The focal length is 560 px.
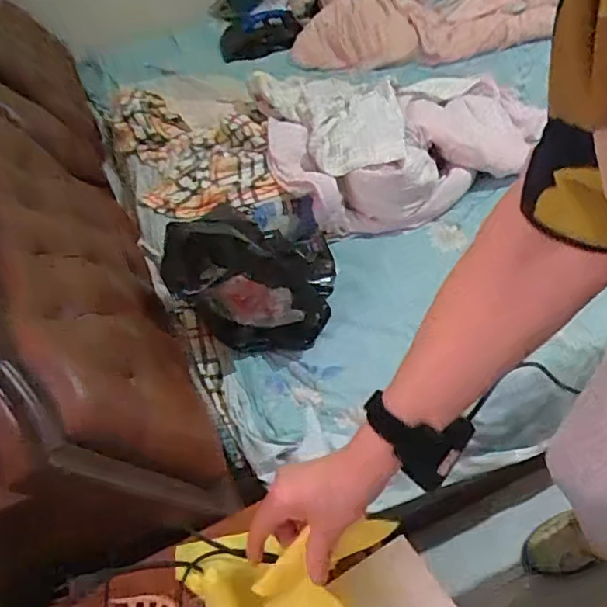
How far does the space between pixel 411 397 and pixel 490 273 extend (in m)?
0.108

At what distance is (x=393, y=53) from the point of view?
1.586m

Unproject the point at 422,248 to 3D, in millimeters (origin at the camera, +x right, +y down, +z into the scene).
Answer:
(214, -100, 1012)

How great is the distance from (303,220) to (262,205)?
0.252 feet

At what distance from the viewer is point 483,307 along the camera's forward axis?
385 mm

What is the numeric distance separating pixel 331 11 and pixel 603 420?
1506 millimetres

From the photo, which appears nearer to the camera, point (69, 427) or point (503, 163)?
point (69, 427)

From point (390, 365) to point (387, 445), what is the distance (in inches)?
16.82

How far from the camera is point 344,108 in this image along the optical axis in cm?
112.6

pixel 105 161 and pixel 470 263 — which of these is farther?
pixel 105 161

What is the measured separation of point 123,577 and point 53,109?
93.7 centimetres

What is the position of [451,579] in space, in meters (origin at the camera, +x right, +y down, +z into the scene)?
(0.291, 0.543, 1.107)

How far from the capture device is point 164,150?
1141 mm

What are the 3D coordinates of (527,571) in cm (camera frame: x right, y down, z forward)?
(40.8, 48.8, 102.5)

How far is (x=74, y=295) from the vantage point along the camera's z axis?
0.671 metres

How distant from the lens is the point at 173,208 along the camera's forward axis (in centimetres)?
100.9

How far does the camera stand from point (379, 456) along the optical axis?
1.439 feet

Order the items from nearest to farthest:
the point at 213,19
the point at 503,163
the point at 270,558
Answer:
the point at 270,558 → the point at 503,163 → the point at 213,19

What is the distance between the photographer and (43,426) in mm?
522

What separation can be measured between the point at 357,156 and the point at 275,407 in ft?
1.540

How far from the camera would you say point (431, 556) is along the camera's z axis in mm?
1119

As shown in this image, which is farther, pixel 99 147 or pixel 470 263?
pixel 99 147

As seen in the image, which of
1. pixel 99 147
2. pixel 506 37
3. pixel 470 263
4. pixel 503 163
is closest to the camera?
pixel 470 263
